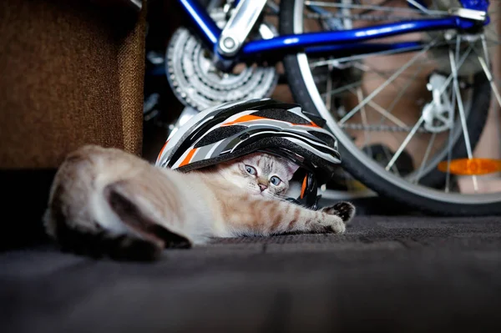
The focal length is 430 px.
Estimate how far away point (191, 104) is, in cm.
85.1
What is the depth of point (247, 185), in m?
0.727
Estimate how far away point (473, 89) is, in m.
0.953
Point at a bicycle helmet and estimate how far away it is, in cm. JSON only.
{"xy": [255, 137], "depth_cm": 63.8}
